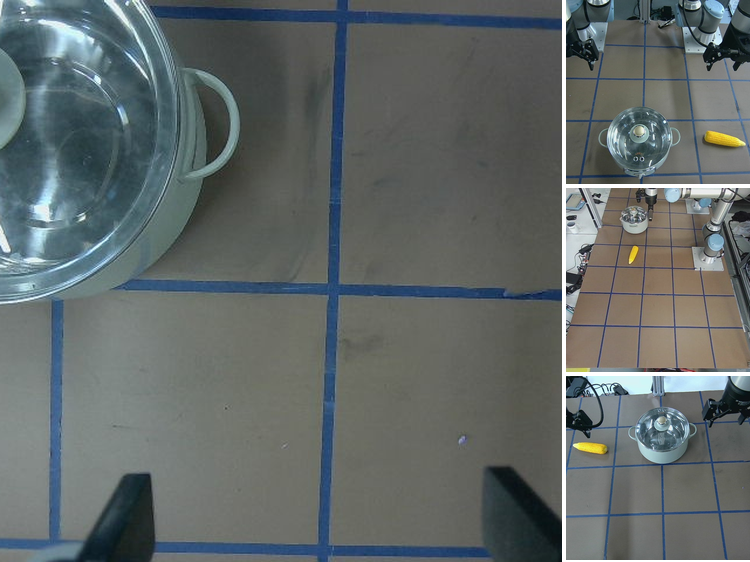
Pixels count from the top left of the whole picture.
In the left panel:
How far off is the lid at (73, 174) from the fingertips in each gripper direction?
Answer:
Left: 151 mm, up: 112 mm, forward: 227 mm.
